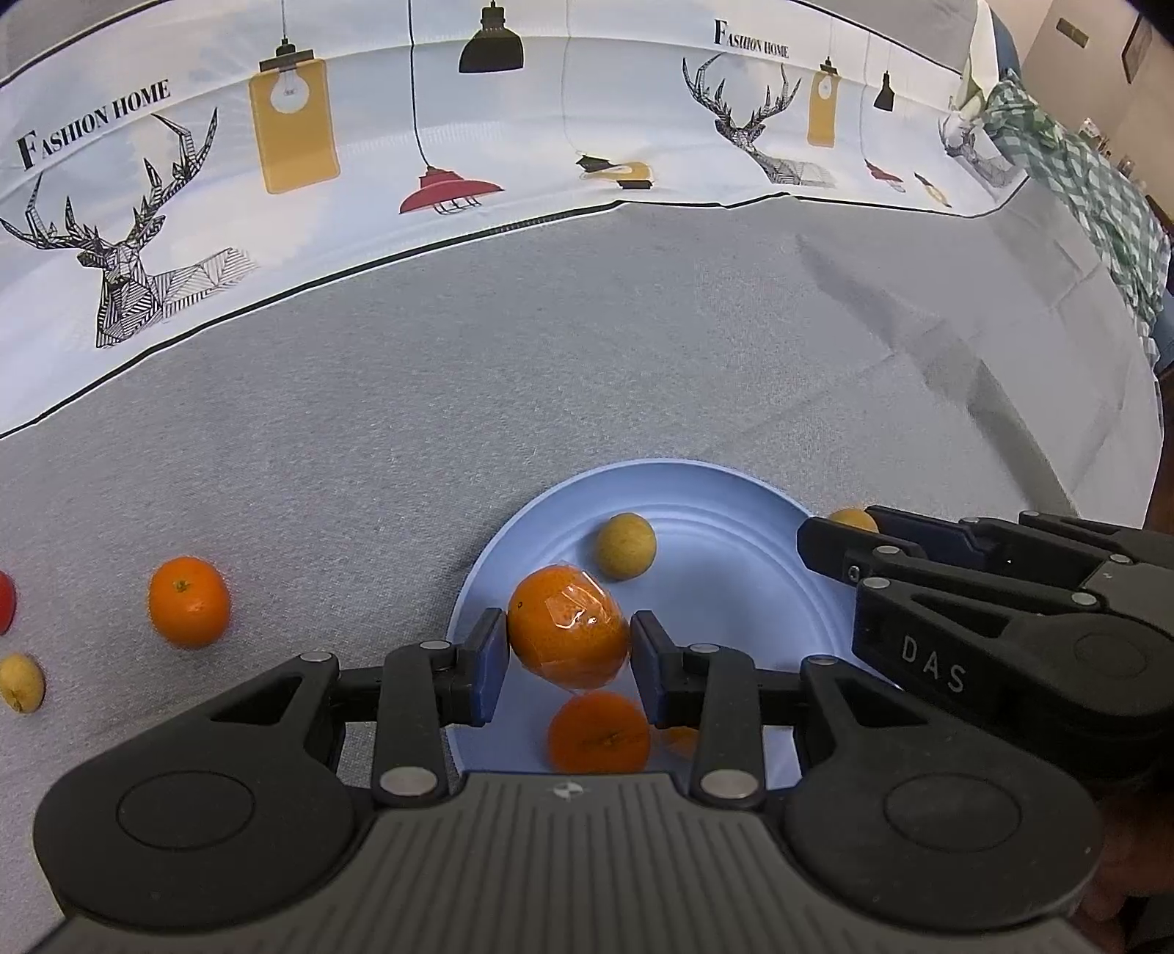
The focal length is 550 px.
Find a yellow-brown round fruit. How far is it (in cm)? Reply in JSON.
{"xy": [624, 545], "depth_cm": 22.9}
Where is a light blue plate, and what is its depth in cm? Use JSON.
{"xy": [726, 587], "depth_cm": 24.7}
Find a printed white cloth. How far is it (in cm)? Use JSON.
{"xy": [439, 161], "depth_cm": 37.5}
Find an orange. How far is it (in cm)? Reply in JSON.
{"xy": [599, 732], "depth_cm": 18.1}
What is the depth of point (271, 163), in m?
0.318
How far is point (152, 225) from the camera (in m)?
0.285
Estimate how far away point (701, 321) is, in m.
0.339
